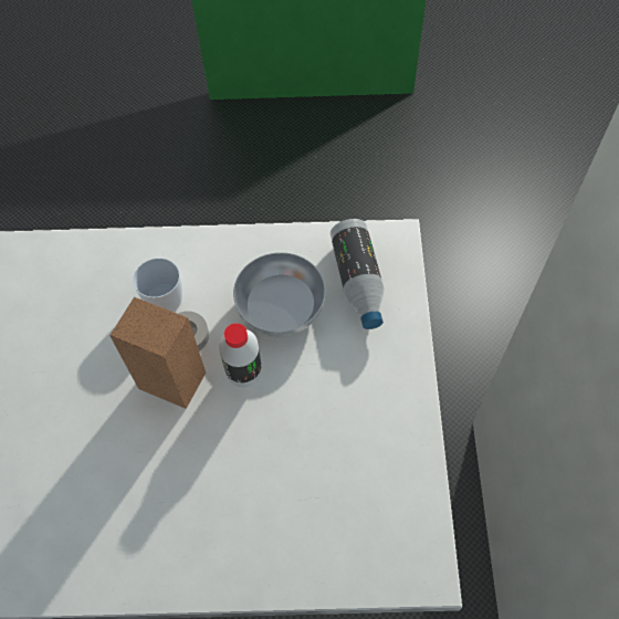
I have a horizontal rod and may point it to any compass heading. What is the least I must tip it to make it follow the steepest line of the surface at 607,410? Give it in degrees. ~90°
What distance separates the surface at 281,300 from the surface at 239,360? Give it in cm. ~15.9 centimetres
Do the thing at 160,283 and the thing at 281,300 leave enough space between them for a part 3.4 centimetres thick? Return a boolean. true
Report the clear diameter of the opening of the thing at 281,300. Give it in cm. ~12.9 centimetres
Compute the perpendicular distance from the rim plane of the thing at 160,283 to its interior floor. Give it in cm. ~6.0 centimetres
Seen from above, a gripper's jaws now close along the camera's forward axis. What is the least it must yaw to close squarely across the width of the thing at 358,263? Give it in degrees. ~79°
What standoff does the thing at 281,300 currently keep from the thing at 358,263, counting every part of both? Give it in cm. ~2.7 centimetres
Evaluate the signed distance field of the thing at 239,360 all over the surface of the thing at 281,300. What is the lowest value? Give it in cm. ~2.3 centimetres
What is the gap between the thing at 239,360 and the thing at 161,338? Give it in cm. ~2.7 centimetres
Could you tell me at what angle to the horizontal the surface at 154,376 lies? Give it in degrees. ~90°
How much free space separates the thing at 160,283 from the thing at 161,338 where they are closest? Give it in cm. ~5.7 centimetres
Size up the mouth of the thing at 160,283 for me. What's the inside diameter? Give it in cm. ~6.4 centimetres
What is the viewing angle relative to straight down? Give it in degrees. ~29°
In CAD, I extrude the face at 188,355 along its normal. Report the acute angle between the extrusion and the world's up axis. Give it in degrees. ~90°
